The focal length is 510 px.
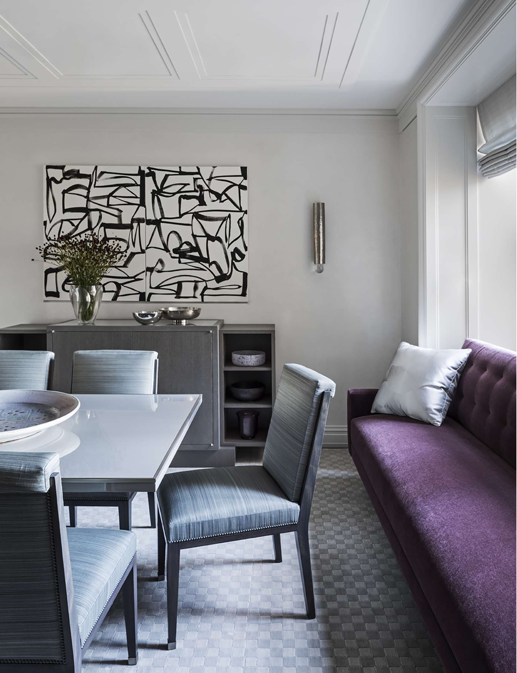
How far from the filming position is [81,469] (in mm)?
1422

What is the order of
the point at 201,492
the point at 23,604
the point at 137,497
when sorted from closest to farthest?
the point at 23,604
the point at 201,492
the point at 137,497

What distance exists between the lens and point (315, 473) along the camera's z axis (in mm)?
1902

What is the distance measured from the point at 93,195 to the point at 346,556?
3007mm

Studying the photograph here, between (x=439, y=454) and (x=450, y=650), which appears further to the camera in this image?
(x=439, y=454)

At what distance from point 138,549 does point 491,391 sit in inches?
71.4

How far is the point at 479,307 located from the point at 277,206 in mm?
1598

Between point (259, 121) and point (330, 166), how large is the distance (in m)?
0.62

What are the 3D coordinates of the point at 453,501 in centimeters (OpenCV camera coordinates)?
(68, 57, 178)

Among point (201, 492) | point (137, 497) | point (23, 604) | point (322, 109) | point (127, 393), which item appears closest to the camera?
point (23, 604)

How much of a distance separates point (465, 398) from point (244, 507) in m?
1.47

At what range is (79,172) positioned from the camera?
12.5 ft

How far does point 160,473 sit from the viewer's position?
1.42 meters

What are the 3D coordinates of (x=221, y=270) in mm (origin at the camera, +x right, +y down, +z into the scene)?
(-276, -495, 3852)

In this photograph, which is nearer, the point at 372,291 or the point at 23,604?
the point at 23,604

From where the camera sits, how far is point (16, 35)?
106 inches

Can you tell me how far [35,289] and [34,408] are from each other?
2.12 meters

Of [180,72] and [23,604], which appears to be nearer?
[23,604]

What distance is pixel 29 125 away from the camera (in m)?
3.80

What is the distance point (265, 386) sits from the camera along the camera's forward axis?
3.92 metres

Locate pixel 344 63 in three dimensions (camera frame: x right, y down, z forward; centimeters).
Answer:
(50, -160, 301)

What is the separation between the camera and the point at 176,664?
1.67 m

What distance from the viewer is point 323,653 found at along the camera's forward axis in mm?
1709
